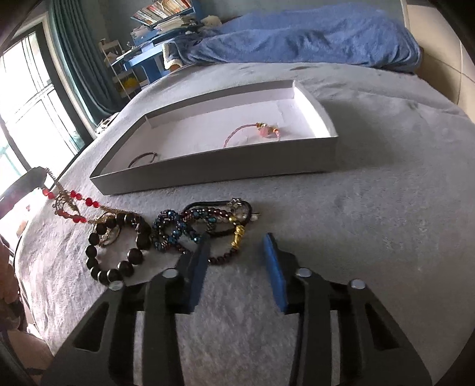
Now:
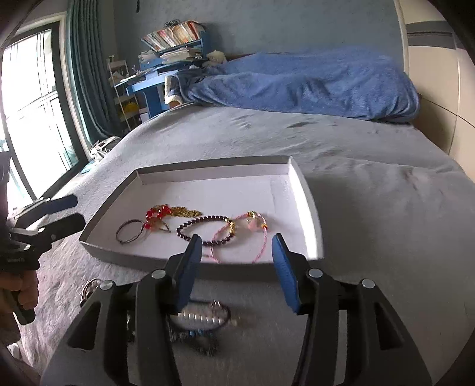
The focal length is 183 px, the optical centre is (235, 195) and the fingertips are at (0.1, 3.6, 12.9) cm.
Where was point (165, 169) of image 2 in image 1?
[173, 108]
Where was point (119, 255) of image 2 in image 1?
[130, 173]
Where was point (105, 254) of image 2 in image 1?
[115, 181]
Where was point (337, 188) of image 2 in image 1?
[342, 107]
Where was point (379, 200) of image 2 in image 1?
[386, 118]
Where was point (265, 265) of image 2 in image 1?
[280, 142]
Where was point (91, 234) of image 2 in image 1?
[103, 171]
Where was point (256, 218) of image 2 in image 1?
[267, 127]
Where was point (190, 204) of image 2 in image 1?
[200, 130]
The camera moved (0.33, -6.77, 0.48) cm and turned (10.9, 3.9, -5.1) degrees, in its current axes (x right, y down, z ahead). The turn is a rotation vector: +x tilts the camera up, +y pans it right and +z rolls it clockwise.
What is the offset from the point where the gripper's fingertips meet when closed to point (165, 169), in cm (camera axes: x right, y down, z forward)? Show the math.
Match in image 1: (173, 108)
Lens distortion: too large to triangulate
Depth: about 31.6 cm
Right of the camera: about -12.7 cm
Down from the camera: about -4.8 cm
Offset = (right, down, depth) - fingertips = (-12.7, -4.8, 31.6) - (0.1, 3.6, 12.9) = (-12.8, -8.4, 18.7) cm
Between the fingers? no
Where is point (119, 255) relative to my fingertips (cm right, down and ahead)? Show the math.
Match in image 1: (130, 173)
Lens distortion: too large to triangulate
Depth: about 16.5 cm
Right of the camera: about -12.8 cm
Down from the camera: about 6.7 cm
Offset = (right, down, depth) - fingertips = (-12.8, 6.7, 16.5) - (0.1, 3.6, 12.9) = (-12.9, 3.1, 3.6) cm
Between the fingers? no
